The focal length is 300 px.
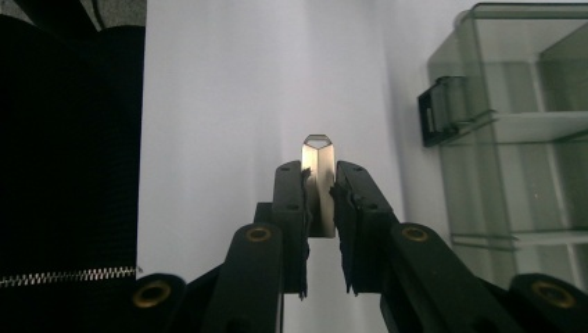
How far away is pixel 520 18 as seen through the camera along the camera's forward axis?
0.423 feet

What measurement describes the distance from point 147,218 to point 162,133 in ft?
0.137

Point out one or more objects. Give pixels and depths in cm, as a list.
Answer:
- dark zipped sleeve [68, 172]: 16.7 cm
- black latch [440, 110]: 13.3 cm

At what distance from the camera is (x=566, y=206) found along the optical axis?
0.501ft

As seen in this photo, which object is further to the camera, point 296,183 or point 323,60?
point 323,60

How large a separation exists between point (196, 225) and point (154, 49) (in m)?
0.094

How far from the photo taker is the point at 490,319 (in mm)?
45

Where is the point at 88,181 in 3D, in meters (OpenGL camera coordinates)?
(-0.114, -0.008, -0.167)

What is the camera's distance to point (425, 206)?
0.496 ft

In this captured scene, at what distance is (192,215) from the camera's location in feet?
0.471

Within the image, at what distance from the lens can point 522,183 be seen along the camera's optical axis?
15.5 centimetres

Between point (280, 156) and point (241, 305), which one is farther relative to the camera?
point (280, 156)

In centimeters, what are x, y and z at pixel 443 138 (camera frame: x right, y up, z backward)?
(6.9, 1.3, -13.9)

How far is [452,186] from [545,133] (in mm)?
51

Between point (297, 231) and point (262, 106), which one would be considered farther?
point (262, 106)

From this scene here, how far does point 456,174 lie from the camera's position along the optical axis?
13.8 centimetres

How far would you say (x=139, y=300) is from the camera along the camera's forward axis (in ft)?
0.168

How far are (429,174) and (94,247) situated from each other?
7.08 inches
